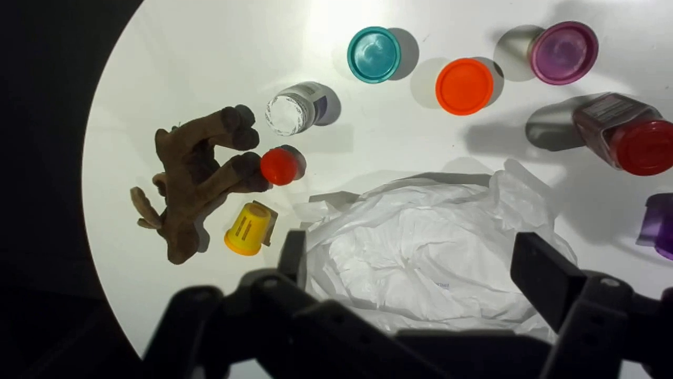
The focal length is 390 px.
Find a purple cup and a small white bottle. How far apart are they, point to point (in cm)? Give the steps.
Purple cup: at (564, 48), depth ≈ 33.7 cm
Small white bottle: at (297, 107), depth ≈ 36.5 cm
Offset in the image plane ≈ 24.0 cm
Depth offset = 36.5 − 33.7 = 2.8 cm
Total distance = √(offset in the image plane² + depth offset²) = √(24.0² + 2.8²) = 24.2 cm
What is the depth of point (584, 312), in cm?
9.4
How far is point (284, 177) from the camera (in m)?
0.452
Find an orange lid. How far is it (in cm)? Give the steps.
Location: (464, 87)
Edge pixels: (436, 86), (493, 86)
Apparent span = 493 − 436 = 57 px
Real span ≈ 5.0 cm
Distance = focal length × real span / apparent span = 390 × 5.0 / 57 = 34.2 cm
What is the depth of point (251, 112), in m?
0.472
